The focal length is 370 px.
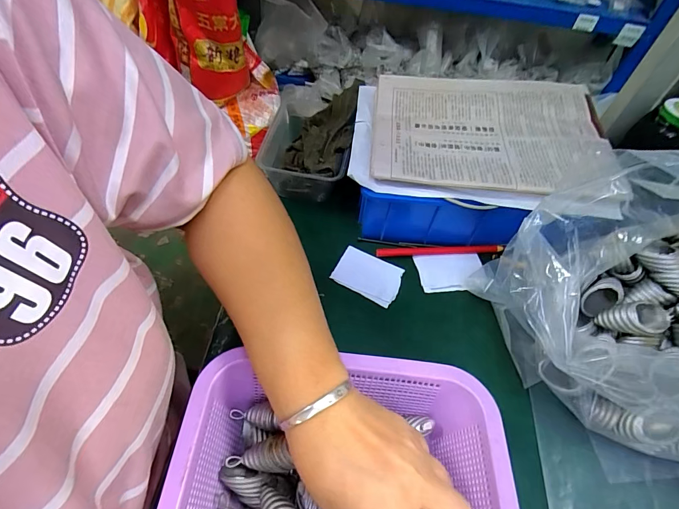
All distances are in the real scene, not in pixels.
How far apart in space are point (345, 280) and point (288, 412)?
214 mm

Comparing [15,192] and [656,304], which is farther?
[656,304]

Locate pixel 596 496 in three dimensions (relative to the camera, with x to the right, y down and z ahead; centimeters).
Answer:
(22.1, 20.8, 31.1)

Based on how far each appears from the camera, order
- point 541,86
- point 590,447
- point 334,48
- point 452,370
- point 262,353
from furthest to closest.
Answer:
point 334,48, point 541,86, point 590,447, point 452,370, point 262,353

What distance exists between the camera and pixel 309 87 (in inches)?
79.94

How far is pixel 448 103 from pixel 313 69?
5.876 ft

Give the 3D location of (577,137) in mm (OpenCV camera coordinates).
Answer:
(272, -134, 428)

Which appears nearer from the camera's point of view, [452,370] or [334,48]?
[452,370]

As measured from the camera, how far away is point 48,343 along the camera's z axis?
6.15 inches

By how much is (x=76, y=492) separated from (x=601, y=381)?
0.346 metres

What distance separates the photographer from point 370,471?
20.4 centimetres

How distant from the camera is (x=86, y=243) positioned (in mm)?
169

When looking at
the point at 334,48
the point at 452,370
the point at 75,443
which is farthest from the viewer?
the point at 334,48

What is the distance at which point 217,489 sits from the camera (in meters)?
0.262

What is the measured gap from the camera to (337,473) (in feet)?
0.676

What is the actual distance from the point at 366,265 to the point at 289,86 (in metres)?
1.625

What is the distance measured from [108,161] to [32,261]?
63mm

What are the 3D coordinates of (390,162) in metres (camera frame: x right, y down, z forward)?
(0.056, -0.100, 0.406)

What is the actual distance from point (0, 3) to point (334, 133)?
39.0cm

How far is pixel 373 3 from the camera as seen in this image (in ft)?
6.371

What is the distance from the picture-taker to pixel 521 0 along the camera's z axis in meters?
1.618

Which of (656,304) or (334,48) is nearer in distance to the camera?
(656,304)

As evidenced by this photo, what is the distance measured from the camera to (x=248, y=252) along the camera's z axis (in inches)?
9.67
